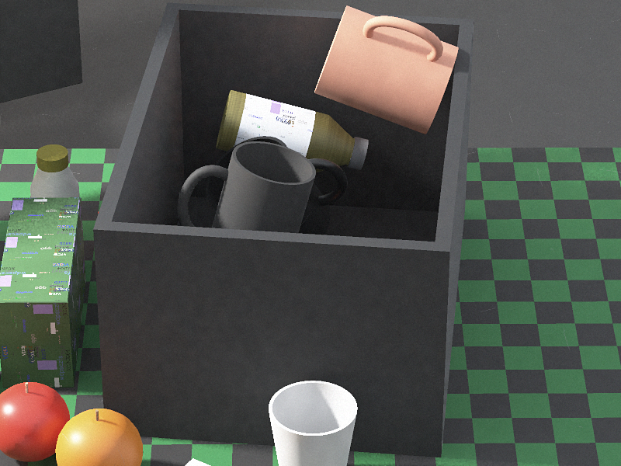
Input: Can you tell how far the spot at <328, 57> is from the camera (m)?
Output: 2.20 m
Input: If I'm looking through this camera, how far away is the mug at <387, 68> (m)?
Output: 2.20 m
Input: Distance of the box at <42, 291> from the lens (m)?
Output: 2.13 m
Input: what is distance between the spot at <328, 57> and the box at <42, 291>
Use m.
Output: 0.34 m
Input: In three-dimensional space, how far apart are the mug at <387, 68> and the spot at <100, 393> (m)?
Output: 0.40 m
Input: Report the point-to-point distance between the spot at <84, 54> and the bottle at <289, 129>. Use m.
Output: 2.32 m
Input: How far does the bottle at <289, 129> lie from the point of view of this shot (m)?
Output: 2.24 m
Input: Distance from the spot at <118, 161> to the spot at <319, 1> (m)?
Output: 2.64 m
